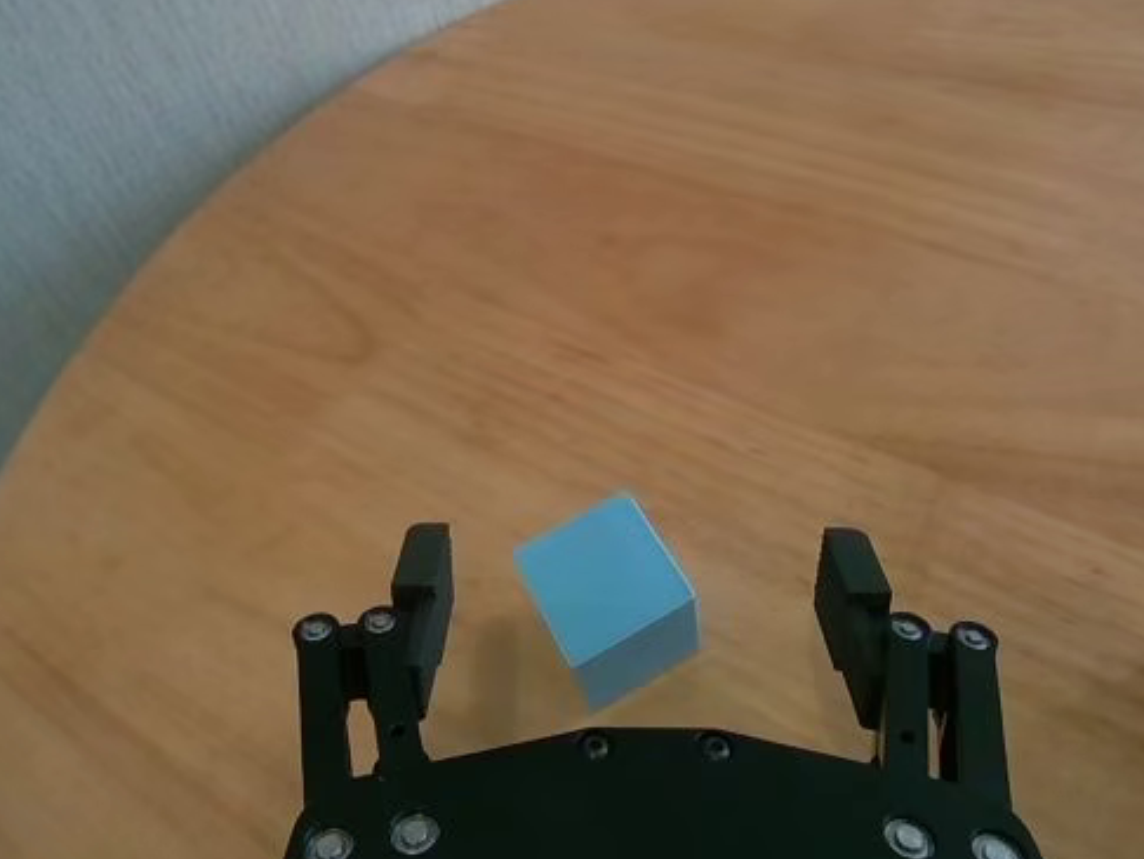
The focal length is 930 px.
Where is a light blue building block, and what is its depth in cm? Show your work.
Pixel: (617, 603)
Edge pixels: (573, 520), (655, 674)
Apparent span = √((655 − 573)² + (674 − 520)²) = 174 px
Real span ≈ 3.9 cm
Distance = focal length × real span / apparent span = 930 × 3.9 / 174 = 20.8 cm
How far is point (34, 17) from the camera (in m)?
0.324
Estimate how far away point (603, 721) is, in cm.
20.8
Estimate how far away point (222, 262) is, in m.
0.329
